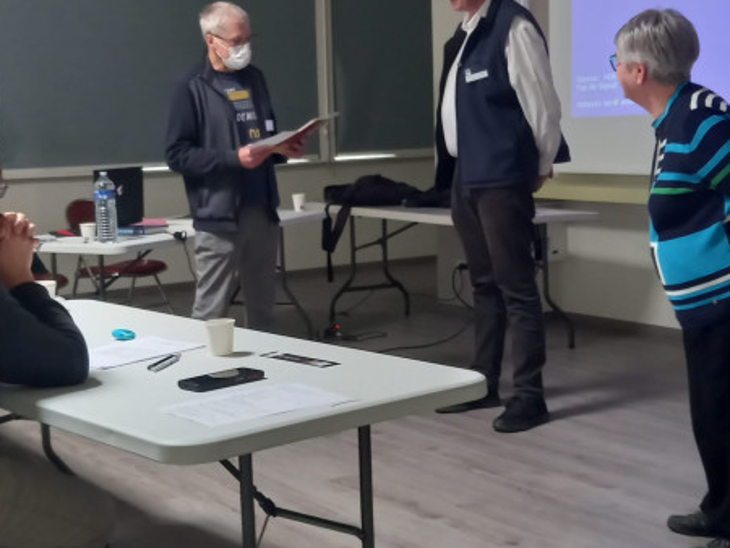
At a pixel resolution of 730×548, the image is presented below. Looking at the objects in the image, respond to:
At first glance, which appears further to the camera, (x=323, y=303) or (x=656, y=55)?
(x=323, y=303)

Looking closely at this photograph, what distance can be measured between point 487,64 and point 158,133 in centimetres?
406

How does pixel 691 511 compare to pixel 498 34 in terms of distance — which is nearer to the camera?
pixel 691 511

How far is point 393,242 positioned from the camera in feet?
28.7

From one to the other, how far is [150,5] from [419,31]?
2.31 metres

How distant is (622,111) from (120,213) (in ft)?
7.92

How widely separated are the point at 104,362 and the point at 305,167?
6.13m

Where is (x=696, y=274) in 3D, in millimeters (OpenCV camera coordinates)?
(760, 2, 2536)

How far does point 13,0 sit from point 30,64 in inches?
15.3

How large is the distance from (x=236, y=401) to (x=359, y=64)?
681cm

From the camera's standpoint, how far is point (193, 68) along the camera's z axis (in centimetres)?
394

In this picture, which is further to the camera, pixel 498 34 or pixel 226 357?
pixel 498 34

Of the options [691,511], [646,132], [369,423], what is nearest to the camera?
[369,423]

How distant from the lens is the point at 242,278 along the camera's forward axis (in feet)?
13.5

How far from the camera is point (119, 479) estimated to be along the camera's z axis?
3.54 metres

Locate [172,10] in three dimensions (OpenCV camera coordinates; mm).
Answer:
(-1283, -1759, 7410)

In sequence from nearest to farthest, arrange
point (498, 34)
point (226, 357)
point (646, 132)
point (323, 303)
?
point (226, 357) → point (498, 34) → point (646, 132) → point (323, 303)

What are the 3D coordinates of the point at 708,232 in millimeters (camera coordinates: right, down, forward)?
(776, -93, 2505)

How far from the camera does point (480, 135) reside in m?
3.87

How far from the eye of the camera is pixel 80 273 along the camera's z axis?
5985 millimetres

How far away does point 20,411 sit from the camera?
1.92 m

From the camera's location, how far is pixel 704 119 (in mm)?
2494

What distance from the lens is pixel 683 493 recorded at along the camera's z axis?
324cm
